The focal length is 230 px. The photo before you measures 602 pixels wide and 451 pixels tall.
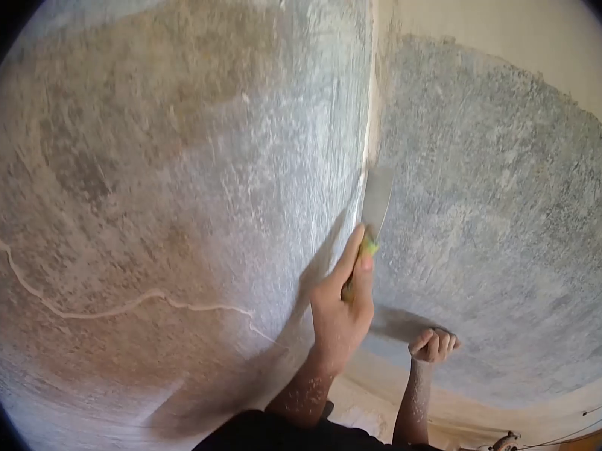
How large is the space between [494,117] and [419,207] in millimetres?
139

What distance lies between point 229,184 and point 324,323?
17.7cm

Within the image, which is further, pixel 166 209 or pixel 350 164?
pixel 350 164

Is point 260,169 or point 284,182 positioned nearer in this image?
point 260,169

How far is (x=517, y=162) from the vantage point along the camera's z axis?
13.6 centimetres

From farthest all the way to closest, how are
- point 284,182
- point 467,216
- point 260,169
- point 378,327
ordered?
point 378,327, point 467,216, point 284,182, point 260,169

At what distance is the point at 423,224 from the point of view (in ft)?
0.833

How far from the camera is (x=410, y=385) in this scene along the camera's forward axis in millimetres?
366

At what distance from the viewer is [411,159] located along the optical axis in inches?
8.53

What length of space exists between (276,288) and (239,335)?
63mm

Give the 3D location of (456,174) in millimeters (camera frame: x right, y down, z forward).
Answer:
(155, -53, 190)

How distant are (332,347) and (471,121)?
26.9cm

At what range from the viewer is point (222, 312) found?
0.560 feet

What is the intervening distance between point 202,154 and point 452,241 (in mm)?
273

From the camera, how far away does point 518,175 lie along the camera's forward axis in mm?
141

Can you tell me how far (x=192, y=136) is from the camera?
0.312ft

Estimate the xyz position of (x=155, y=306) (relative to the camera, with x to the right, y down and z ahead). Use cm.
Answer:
(-8.8, 4.7, 11.3)

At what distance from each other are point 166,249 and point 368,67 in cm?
21.9

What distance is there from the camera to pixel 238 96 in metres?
0.103

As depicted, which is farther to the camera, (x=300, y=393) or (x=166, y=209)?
(x=300, y=393)

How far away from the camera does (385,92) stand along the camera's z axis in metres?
0.188

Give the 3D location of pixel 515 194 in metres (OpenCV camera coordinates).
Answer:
(0.209, -0.033, 0.152)

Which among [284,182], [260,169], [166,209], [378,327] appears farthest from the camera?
[378,327]
